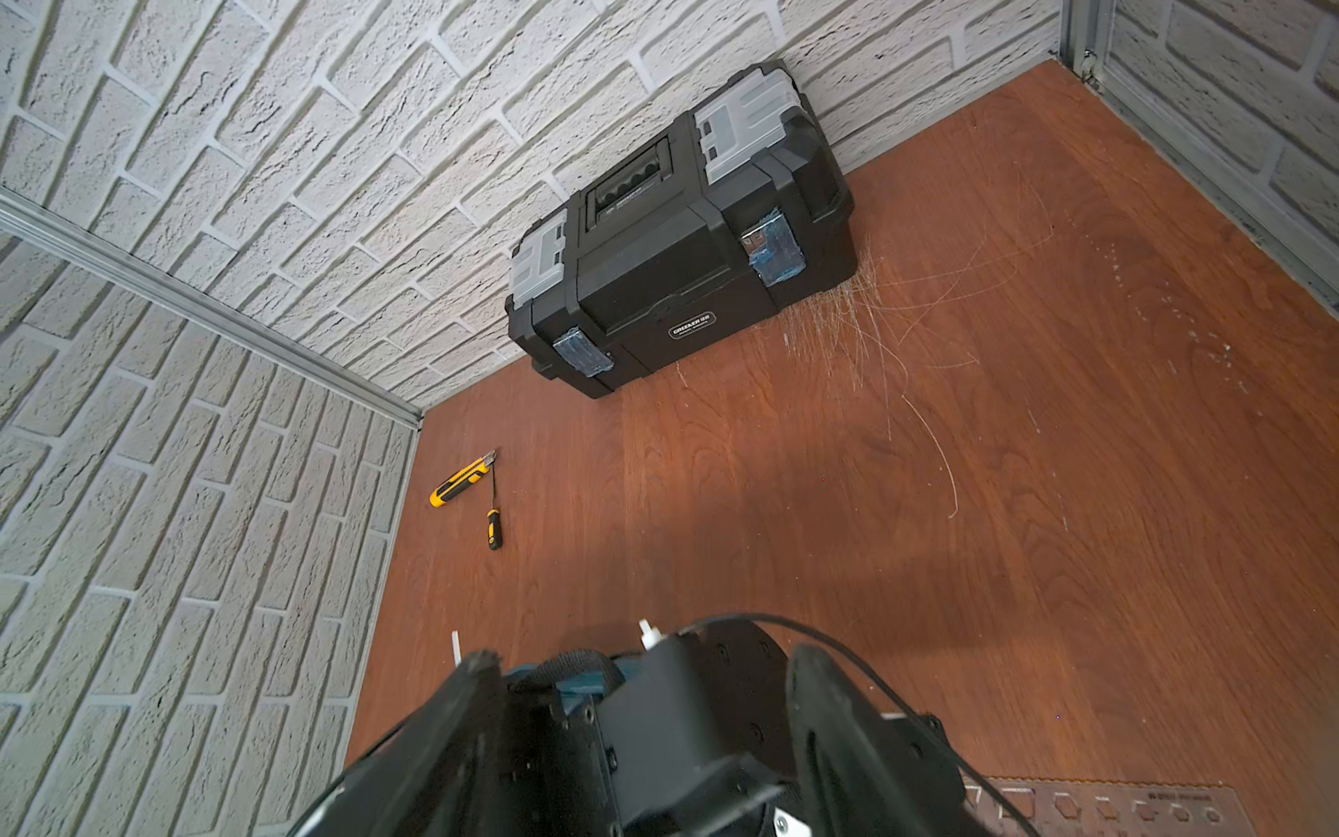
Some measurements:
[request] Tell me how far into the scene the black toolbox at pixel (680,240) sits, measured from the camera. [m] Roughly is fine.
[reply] 0.47m.
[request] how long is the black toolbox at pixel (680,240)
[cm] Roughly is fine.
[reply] 39cm.
